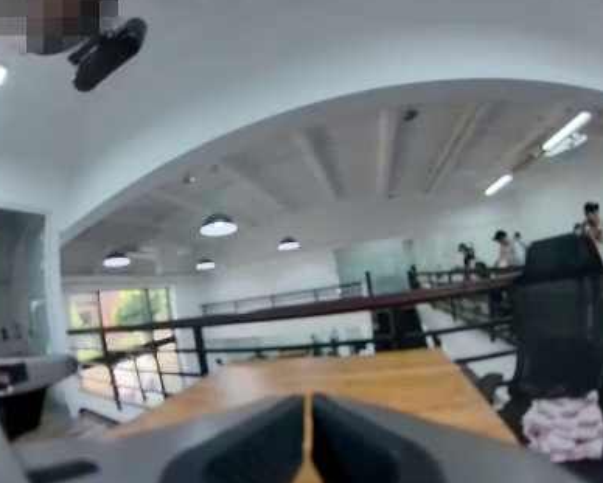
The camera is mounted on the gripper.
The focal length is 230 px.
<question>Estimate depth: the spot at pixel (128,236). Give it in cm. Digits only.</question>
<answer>537.2</answer>
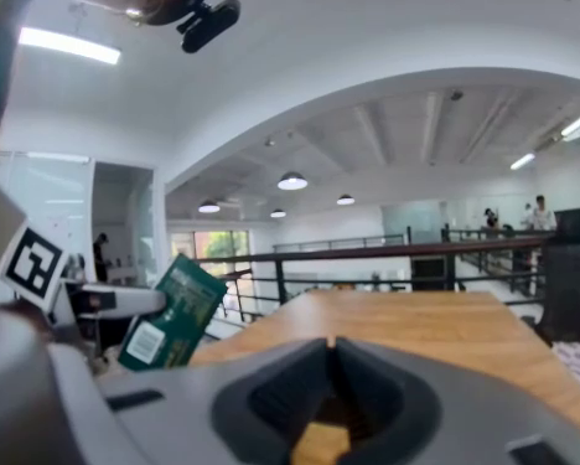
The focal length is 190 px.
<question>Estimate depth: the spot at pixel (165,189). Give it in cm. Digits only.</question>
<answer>296.7</answer>
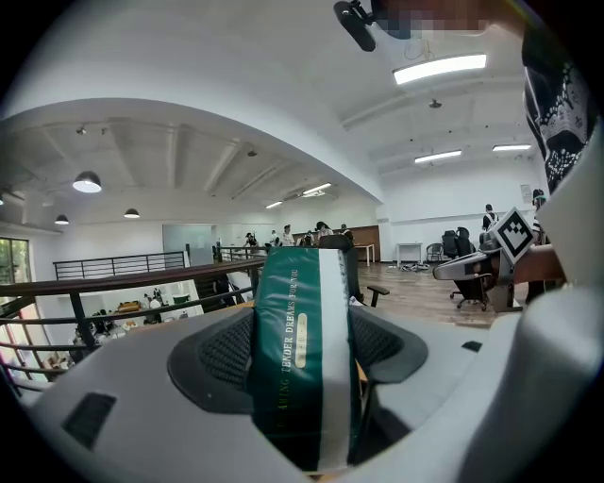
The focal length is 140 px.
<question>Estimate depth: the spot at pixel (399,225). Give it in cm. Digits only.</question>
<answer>424.5</answer>
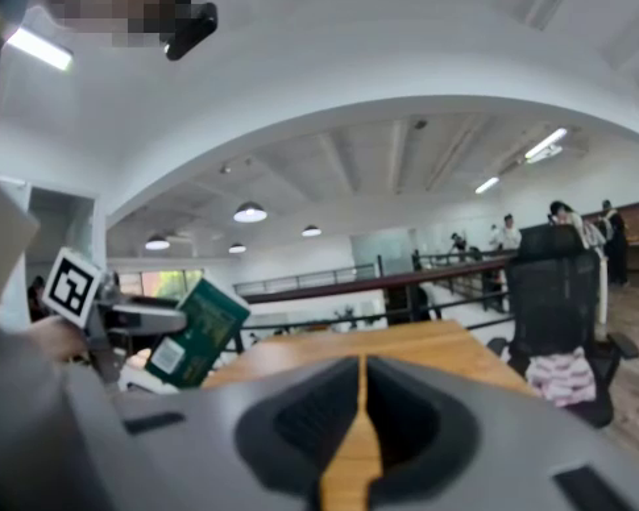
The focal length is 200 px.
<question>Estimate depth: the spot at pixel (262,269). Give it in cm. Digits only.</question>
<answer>718.1</answer>
